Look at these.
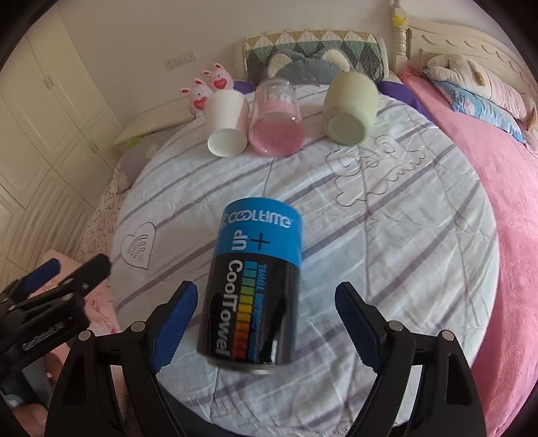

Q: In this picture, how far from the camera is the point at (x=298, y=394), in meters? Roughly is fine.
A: About 0.12 meters.
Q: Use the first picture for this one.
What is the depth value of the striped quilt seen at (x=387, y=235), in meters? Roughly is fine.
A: Somewhere near 0.17 meters.
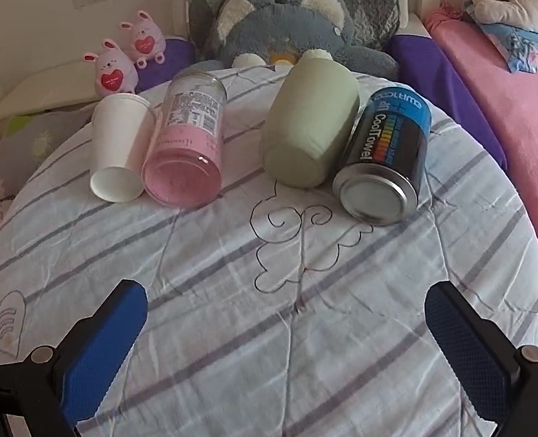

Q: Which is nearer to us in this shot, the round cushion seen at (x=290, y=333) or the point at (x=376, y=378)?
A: The point at (x=376, y=378) is nearer the lens.
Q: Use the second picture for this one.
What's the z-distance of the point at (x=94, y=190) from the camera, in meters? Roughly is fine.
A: It's 0.29 meters away.
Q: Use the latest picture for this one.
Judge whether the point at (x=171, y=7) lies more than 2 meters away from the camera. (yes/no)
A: No.
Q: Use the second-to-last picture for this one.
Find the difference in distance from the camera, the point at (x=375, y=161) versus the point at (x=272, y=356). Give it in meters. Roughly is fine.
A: Something like 0.12 meters.
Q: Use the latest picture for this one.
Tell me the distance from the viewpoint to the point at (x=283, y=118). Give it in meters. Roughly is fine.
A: The camera is 0.26 meters from the point at (x=283, y=118).
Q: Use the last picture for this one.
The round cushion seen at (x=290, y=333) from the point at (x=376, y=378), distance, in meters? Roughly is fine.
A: roughly 0.06 meters
